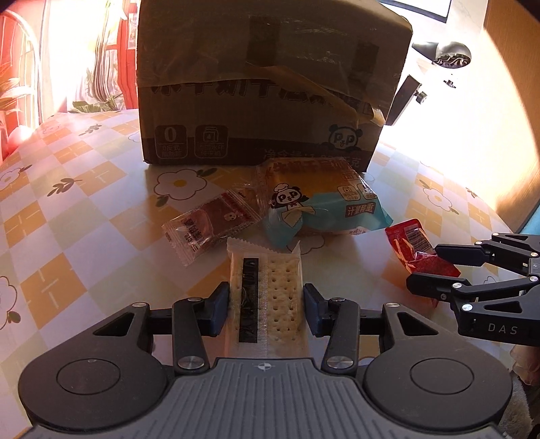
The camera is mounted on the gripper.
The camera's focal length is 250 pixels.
**Question:** Can you tell me which is farther away, the large brown cardboard box at [270, 84] or the spot at pixel [423, 304]? It may not be in the frame, in which case answer none.
**Answer:** large brown cardboard box at [270, 84]

